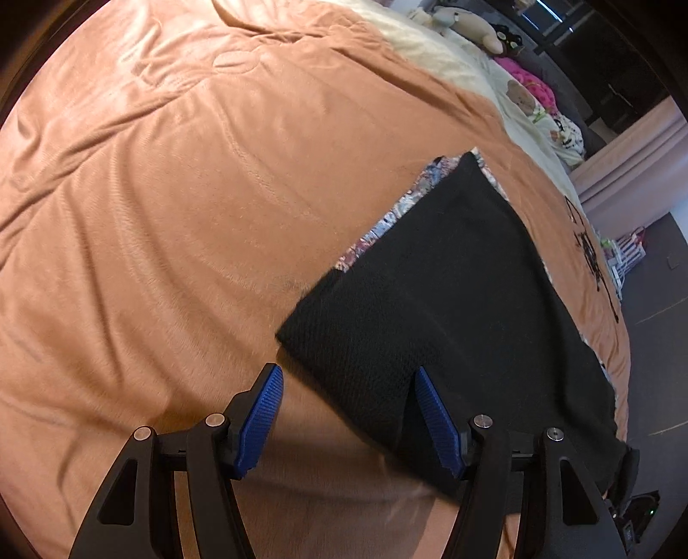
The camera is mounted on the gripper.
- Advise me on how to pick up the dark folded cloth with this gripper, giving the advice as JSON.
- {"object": "dark folded cloth", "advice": "Pinch an edge or corner gently between the fingers, then lift slowly so that the bedding underneath isn't pulled up with it."}
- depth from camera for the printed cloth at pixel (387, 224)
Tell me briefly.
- The printed cloth at pixel (387, 224) lies at roughly 6.6 inches from the camera.
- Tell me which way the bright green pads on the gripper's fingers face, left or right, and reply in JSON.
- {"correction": "The pads on the gripper's fingers are blue, not bright green.", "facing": "left"}
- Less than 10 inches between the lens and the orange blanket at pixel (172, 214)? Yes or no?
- yes
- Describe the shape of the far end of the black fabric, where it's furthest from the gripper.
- It narrows to a pointed corner.
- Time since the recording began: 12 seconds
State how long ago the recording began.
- 12 seconds ago
